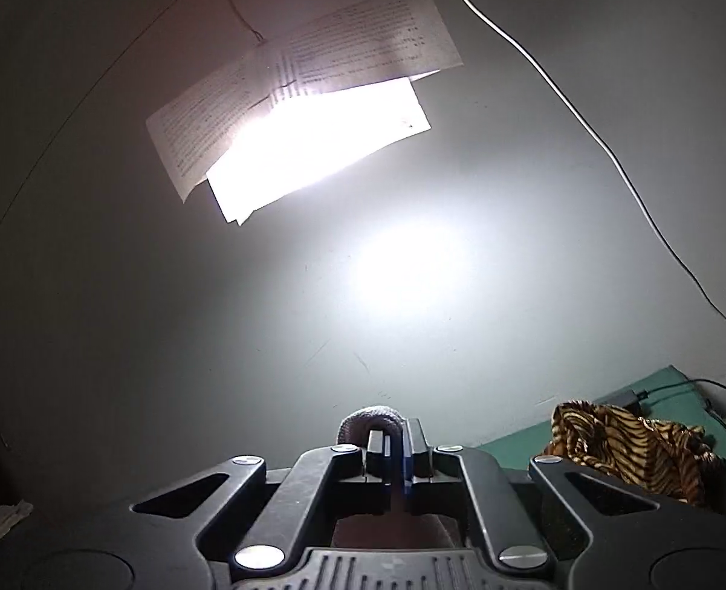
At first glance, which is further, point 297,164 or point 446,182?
point 446,182

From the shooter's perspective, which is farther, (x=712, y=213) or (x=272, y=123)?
(x=712, y=213)

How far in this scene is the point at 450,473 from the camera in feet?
0.313

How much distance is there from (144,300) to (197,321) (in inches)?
6.38

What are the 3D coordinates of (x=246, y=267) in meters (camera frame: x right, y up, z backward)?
(-0.226, 0.054, -0.856)

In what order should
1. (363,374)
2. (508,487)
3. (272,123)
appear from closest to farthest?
(508,487)
(272,123)
(363,374)

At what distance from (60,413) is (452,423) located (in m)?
1.199

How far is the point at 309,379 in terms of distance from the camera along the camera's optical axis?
2.839 ft

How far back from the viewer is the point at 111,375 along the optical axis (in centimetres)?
104.5

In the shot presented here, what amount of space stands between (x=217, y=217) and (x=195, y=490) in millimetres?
835

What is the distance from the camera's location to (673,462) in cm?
34.7

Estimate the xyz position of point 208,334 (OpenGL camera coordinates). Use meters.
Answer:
(-0.327, -0.080, -0.917)

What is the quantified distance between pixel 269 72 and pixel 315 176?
0.144 meters

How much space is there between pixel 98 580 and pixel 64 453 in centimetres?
159.6

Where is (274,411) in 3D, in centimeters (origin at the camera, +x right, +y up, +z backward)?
(-18.7, -24.1, -90.9)

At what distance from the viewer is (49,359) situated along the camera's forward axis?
1.135 m

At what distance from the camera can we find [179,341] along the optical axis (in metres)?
0.947

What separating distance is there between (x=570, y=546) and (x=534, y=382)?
727mm

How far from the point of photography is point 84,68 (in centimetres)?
84.6

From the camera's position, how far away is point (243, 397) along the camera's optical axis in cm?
92.5

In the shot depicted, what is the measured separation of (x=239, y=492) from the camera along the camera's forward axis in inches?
2.92

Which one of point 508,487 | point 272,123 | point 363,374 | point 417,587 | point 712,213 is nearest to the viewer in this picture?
point 417,587

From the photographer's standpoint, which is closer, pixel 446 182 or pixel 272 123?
pixel 272 123
